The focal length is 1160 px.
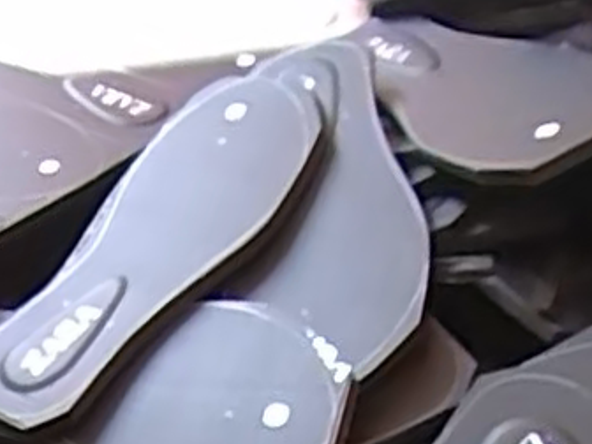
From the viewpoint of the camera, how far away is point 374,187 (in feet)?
1.946

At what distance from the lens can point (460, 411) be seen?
50.9 centimetres

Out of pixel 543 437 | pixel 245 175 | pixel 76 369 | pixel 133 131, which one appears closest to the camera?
pixel 543 437

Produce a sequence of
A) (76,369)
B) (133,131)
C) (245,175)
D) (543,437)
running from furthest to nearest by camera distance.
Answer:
(133,131) > (245,175) > (76,369) > (543,437)

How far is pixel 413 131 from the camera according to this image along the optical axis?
62.9 cm

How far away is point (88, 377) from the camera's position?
530 mm

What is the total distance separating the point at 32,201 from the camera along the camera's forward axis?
621 mm

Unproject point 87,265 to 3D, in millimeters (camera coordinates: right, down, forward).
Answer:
(-107, 22, 588)

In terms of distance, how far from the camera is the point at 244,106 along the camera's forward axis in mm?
639

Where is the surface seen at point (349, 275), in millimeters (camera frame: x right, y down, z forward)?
(24, 25, 544)

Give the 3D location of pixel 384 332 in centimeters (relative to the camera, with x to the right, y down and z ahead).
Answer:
(3.8, 4.8, 51.3)

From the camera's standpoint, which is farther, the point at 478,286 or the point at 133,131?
the point at 133,131

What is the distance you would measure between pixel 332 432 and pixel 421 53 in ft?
0.874

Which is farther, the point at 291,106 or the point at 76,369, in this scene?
the point at 291,106

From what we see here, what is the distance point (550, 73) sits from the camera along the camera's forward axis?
618 millimetres

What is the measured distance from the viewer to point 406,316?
51.7cm

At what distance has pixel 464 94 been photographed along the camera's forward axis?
0.636 m

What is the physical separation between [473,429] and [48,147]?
320 mm

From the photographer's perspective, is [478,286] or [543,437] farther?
[478,286]

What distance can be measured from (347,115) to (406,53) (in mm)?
81

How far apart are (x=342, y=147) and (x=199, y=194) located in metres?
0.080

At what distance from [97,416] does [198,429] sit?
0.159 ft

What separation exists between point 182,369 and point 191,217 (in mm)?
83
